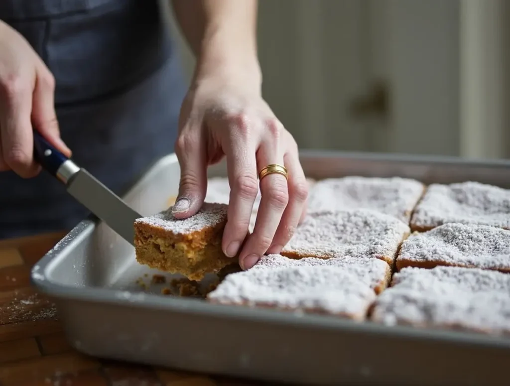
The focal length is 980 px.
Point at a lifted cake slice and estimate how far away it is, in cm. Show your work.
Position in the image: (184, 242)
Opposite edges: (134, 244), (220, 240)
Size in the image = √((220 - 134)² + (244 - 240)²) = 86 px
Physical size ≈ 5.6 cm
Depth = focal length × physical size / size in the image = 980 × 5.6 / 86 = 63.8 cm
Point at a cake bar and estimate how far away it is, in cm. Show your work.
Position in the image: (307, 285)
Opposite edges: (209, 293), (386, 282)
Size in the image = √((386 - 209)² + (293 - 282)²) = 177 px
Physical size ≈ 10.3 cm
Depth = focal length × physical size / size in the image = 980 × 10.3 / 177 = 57.0 cm
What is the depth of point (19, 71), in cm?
69.3
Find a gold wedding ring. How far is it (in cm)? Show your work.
Position in the image: (273, 171)
Opposite edges: (258, 173), (287, 170)
Size in the image = √((287 - 258)² + (173 - 170)²) = 29 px
Physical size ≈ 1.9 cm
Depth = focal length × physical size / size in the image = 980 × 1.9 / 29 = 64.2 cm
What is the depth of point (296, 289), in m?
0.56
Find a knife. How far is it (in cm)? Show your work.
Position in the image: (86, 189)
Opposite edges: (34, 141), (133, 231)
Size in the image = √((133 - 34)² + (231 - 141)²) = 134 px
Physical size ≈ 9.4 cm
Depth = focal length × physical size / size in the image = 980 × 9.4 / 134 = 68.7 cm
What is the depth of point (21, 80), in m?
0.69
